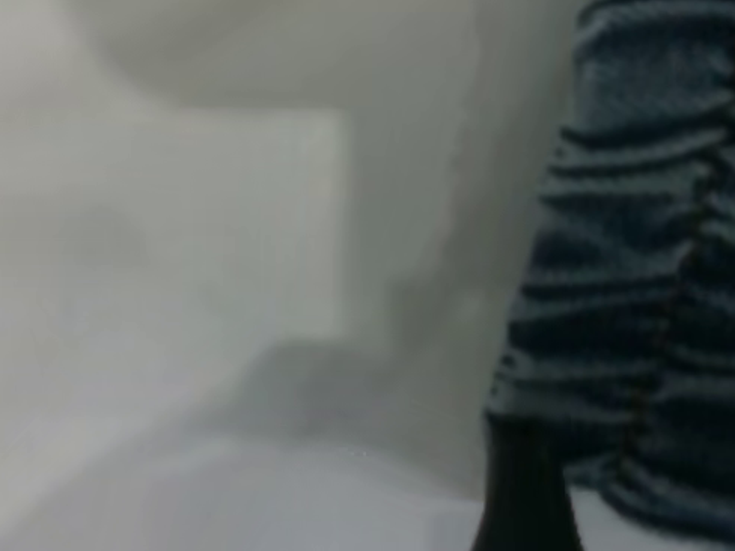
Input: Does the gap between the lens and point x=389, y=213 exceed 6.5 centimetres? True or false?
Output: True.
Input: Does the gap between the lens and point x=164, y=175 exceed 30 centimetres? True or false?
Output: False.
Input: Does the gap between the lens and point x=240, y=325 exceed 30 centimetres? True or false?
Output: False.
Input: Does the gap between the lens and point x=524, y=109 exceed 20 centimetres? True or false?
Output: False.
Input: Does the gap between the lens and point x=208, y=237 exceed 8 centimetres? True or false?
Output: True.
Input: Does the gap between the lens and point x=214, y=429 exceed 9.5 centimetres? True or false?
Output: True.
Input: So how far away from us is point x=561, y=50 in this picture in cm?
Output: 14.2
